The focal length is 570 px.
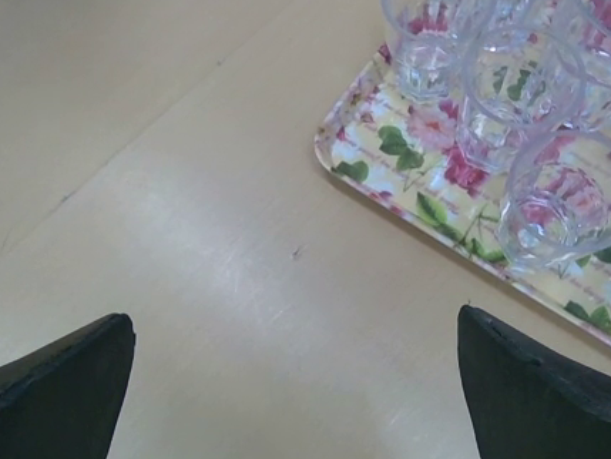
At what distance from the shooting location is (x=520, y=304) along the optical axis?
0.327 metres

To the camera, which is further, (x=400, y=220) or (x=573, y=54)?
(x=573, y=54)

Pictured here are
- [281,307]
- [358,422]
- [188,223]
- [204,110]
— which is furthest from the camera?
[204,110]

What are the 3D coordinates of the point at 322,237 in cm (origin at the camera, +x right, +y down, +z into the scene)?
(1.1, 0.5, 35.0)

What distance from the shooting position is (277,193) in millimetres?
362

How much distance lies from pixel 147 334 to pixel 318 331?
10.2 centimetres

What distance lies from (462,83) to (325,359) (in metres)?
0.199

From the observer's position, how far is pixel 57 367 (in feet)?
0.345

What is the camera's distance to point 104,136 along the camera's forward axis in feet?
1.265

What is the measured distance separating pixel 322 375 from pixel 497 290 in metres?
0.115

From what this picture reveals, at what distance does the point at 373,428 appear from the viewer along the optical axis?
12.12 inches

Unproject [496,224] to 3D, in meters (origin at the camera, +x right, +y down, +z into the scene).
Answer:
(0.116, -0.003, 0.342)

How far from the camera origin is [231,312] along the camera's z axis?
0.337m

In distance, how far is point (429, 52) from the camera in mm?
382

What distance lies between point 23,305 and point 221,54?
213 mm

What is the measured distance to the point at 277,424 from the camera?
31.2 cm

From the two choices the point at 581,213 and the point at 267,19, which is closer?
the point at 581,213

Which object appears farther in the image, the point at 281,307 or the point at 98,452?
the point at 281,307

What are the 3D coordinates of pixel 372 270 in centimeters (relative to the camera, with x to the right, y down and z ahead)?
(4.1, 2.5, 34.1)

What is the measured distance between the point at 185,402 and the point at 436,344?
148 mm

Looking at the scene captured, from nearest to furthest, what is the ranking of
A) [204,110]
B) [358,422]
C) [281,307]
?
[358,422] → [281,307] → [204,110]

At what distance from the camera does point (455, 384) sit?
12.35 inches

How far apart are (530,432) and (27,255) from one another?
33.9 cm
